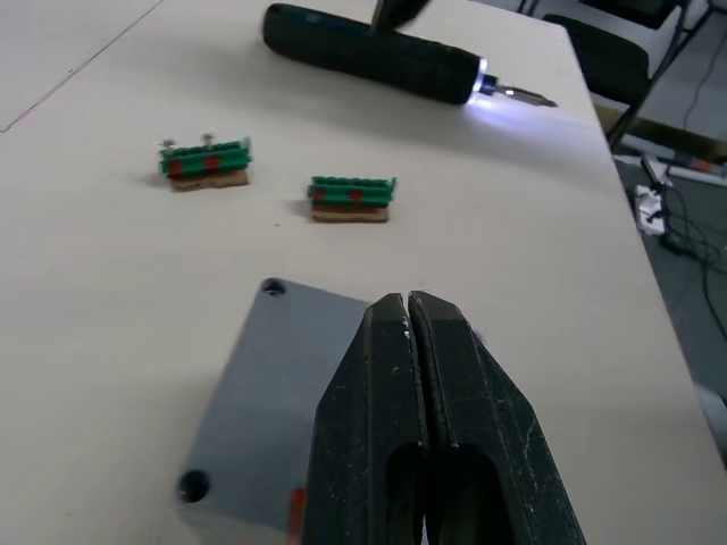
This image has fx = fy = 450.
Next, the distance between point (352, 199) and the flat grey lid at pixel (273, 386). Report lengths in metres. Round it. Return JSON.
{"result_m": 0.13}

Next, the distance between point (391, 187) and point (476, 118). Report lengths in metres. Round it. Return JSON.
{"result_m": 0.15}

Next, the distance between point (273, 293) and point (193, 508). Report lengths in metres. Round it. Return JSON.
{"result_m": 0.08}

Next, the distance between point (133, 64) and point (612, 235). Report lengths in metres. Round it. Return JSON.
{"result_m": 0.35}

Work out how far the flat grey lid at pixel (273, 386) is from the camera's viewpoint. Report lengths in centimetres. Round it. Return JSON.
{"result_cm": 15}

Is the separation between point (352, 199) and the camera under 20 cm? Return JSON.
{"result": false}

